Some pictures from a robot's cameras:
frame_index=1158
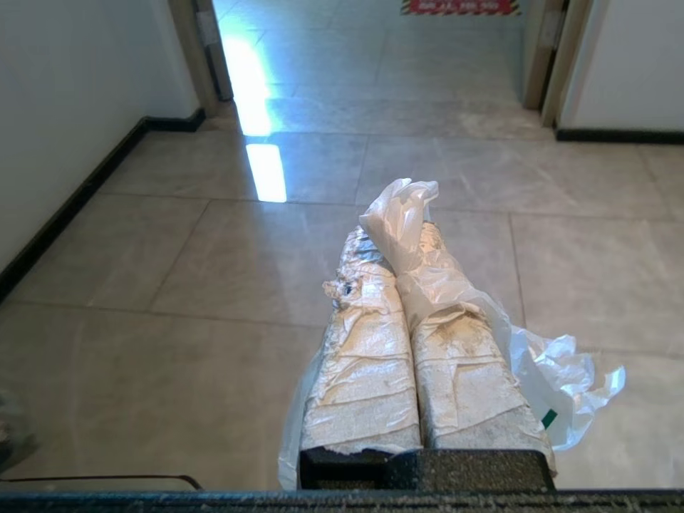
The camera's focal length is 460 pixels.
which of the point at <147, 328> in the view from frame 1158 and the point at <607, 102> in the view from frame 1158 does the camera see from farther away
The point at <607, 102> in the view from frame 1158
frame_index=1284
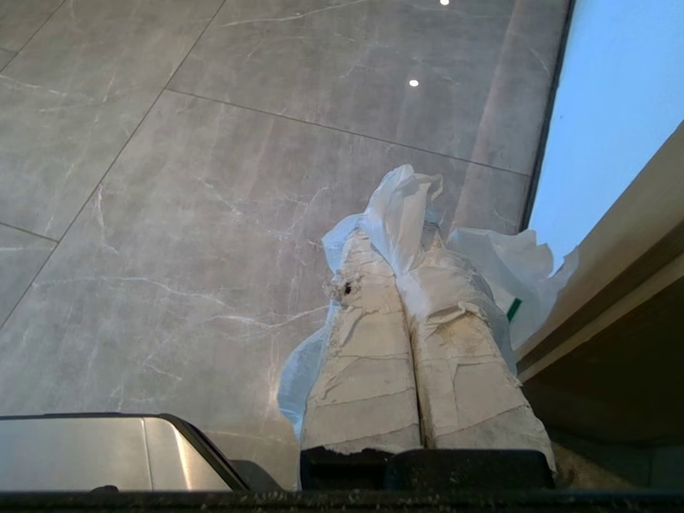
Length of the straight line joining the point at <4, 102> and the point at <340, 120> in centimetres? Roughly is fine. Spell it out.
Eighty centimetres
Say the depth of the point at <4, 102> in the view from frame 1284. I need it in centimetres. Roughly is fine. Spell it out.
One hundred ten centimetres
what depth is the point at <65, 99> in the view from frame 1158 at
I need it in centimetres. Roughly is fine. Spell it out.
One hundred thirty centimetres
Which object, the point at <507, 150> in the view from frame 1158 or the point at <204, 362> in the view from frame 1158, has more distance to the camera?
The point at <507, 150> in the view from frame 1158
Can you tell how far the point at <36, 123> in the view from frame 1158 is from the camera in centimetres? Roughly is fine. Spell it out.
One hundred twenty-one centimetres
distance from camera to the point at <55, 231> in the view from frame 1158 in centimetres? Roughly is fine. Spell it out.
One hundred twenty-eight centimetres
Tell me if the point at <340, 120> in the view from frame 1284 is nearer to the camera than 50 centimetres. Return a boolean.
False
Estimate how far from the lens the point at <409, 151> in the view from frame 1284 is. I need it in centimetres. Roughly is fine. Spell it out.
Ninety-six centimetres
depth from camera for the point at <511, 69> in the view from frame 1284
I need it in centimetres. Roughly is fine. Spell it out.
One hundred five centimetres
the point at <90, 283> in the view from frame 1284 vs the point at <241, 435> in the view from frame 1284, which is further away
The point at <90, 283> in the view from frame 1284
